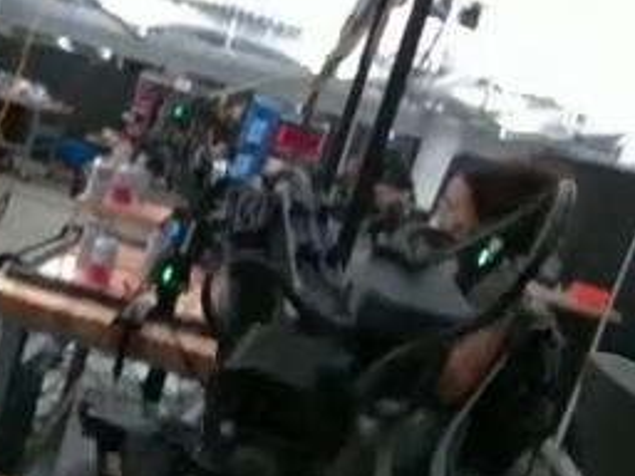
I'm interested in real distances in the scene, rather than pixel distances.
The vector from the spot at column 16, row 427 to the spot at column 122, row 174 has a length of 81 cm.
The range from the camera to the spot at column 122, row 174 is 234 cm.
Between the spot at column 28, row 216 and the spot at column 266, row 43, the distance is 212 cm.
